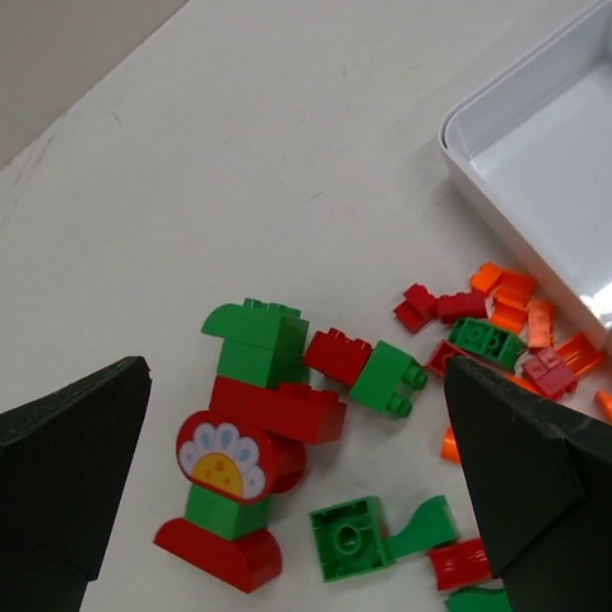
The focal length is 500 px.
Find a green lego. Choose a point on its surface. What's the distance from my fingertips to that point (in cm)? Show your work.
Where the fingertips would meet: pixel (292, 367), depth ≈ 14.9 cm
Green lego: pixel (349, 529), depth ≈ 23.8 cm
Forward = object depth - fingertip depth = 23.8 - 14.9 = 8.9 cm
Right of the fingertips ≈ 2.4 cm
Down from the fingertips ≈ 8.8 cm
Total distance = sqrt(forward^2 + right^2 + down^2) = sqrt(8.9^2 + 2.4^2 + 8.8^2) = 12.7 cm
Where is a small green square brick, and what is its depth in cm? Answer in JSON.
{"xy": [255, 366], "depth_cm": 24.9}
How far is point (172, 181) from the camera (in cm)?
38.8
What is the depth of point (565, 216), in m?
0.253
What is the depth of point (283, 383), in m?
0.247
